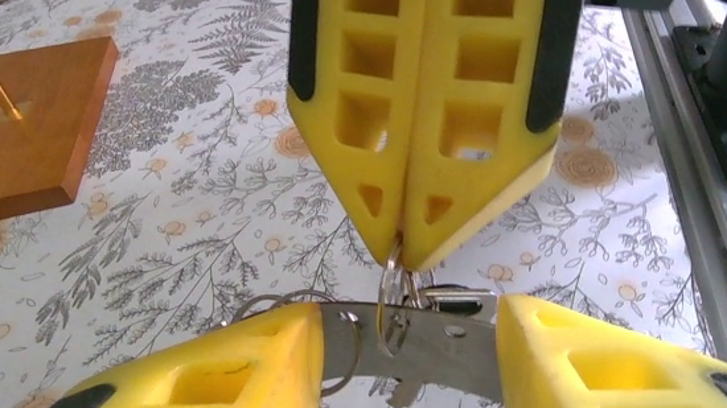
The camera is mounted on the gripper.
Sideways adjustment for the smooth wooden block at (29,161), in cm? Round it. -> left 26 centimetres
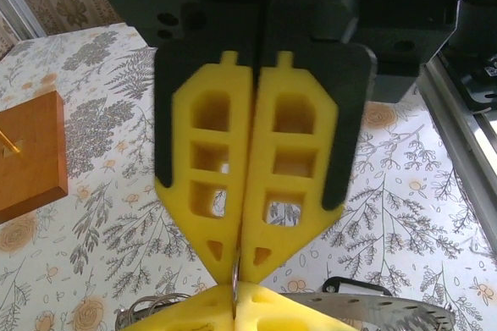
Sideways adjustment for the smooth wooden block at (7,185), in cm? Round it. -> left 26 centimetres
